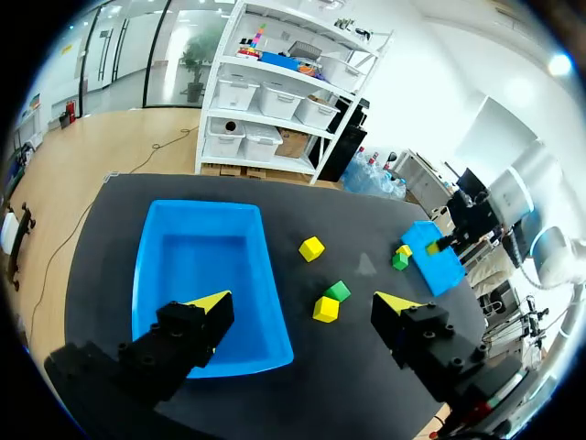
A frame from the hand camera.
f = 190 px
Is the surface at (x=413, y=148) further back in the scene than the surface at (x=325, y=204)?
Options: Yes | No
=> Yes
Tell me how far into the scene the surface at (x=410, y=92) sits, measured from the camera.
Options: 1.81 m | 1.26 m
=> 1.81 m
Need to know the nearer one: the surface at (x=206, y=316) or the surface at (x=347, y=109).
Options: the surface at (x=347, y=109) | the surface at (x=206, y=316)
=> the surface at (x=206, y=316)
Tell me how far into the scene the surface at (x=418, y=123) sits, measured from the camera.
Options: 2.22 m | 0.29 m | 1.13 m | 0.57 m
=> 2.22 m
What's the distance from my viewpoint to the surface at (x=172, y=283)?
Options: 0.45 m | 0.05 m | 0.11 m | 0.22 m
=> 0.22 m
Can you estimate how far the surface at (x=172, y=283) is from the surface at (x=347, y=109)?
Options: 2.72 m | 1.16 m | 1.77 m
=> 1.77 m
